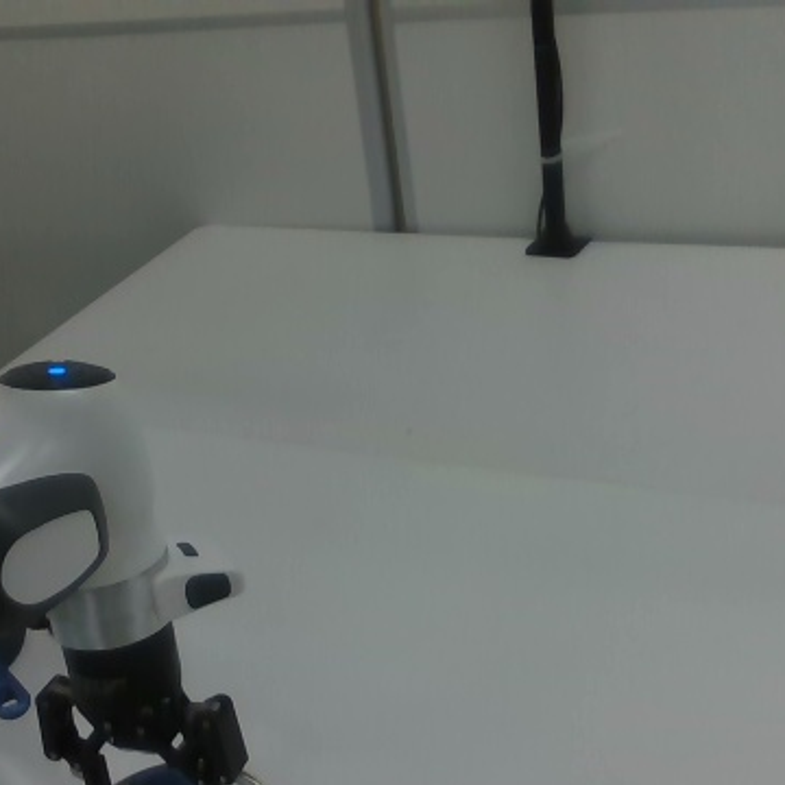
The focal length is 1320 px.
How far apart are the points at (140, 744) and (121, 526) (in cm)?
18.5
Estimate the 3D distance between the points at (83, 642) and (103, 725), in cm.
9.2
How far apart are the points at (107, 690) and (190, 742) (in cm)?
8.4
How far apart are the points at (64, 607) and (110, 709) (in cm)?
8.5
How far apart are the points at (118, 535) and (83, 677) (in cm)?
11.2
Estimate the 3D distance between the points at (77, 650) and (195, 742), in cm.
11.3
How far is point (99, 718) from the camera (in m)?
0.92
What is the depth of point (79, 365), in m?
0.80
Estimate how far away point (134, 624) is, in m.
0.84
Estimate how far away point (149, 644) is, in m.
0.86
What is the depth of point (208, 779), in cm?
91.4
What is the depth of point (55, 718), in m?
0.93
